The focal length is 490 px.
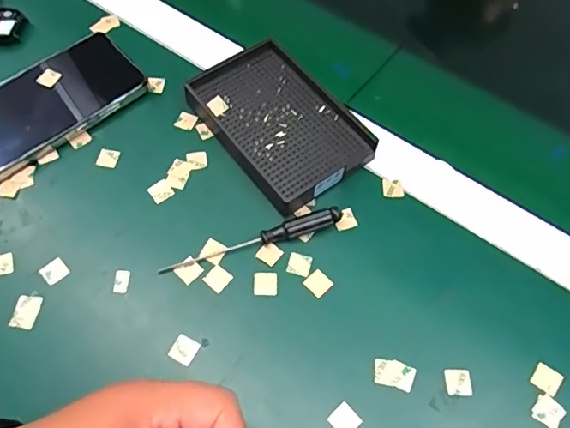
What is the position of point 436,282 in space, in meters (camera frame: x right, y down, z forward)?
(0.106, 0.048, 0.345)

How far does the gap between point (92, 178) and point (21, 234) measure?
0.063 meters

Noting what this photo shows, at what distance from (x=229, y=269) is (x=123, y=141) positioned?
5.59 inches

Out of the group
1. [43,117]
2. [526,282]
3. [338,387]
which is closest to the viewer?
[338,387]

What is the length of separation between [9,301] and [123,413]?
147 mm

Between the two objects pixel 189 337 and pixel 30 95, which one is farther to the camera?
pixel 30 95

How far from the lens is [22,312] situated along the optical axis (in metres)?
0.319

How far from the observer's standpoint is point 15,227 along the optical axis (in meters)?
0.349

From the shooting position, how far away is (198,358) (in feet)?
1.026

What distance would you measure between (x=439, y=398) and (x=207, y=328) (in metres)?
0.153

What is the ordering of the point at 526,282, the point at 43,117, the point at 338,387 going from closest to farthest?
1. the point at 338,387
2. the point at 526,282
3. the point at 43,117

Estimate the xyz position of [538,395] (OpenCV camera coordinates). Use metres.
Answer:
(0.159, 0.114, 0.309)

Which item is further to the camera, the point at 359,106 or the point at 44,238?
the point at 359,106

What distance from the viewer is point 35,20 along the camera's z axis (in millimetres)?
442

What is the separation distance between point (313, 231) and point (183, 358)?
12.3cm

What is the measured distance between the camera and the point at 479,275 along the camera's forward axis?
346 millimetres

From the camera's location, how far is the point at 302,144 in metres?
0.377

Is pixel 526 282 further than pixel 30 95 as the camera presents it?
No

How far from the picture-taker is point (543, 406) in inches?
12.02

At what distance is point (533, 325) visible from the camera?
12.95 inches

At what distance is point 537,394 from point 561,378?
1.9 cm

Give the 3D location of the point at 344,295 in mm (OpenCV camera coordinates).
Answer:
(41, 56, 337)

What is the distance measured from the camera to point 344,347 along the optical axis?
320 mm
